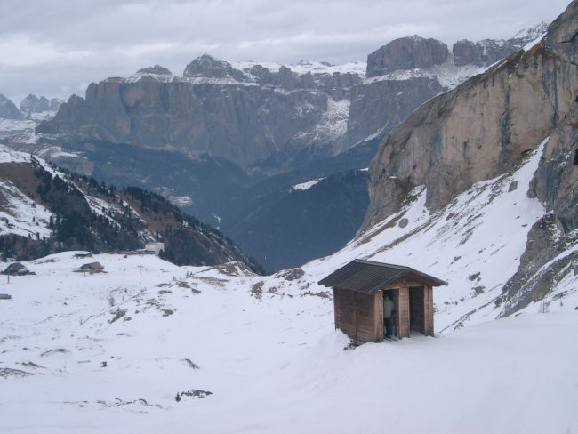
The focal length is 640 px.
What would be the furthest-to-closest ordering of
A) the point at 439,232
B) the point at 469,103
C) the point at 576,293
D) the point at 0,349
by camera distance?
the point at 469,103
the point at 439,232
the point at 0,349
the point at 576,293

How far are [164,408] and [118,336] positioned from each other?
27.0 metres

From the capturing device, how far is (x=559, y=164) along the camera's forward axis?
46.6m

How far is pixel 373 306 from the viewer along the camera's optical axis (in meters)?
22.5

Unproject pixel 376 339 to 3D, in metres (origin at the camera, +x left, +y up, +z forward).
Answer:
(-3.05, -4.26, 22.39)

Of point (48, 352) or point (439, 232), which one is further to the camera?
point (439, 232)

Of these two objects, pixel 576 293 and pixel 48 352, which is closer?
pixel 576 293

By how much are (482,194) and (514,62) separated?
52.4 ft

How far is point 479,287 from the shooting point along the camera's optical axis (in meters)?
40.1

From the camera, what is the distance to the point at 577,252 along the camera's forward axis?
28.5 metres

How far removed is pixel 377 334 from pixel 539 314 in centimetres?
578

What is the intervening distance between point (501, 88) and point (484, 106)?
334cm

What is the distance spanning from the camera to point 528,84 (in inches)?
2704

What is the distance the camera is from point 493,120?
243 ft

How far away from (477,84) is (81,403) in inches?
2623

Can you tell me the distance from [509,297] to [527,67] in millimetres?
43446

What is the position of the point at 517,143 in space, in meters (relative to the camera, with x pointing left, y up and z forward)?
(-24.99, 8.01, 70.06)

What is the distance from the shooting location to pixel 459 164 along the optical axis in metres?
79.2

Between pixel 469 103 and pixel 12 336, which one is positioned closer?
pixel 12 336

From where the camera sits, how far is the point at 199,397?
25.3 m

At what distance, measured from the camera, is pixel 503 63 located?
75.6 meters

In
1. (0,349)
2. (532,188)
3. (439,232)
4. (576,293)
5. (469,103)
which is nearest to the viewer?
(576,293)

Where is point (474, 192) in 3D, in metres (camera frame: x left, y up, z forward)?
(-20.86, 2.75, 72.25)
